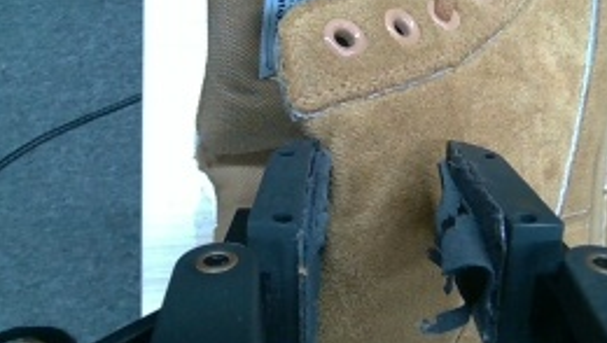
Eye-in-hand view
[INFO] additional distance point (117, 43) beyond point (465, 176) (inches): 34.0
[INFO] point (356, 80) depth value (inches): 4.1
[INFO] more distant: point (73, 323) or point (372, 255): point (73, 323)
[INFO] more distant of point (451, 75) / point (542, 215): point (451, 75)
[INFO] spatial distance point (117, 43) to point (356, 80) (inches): 37.2
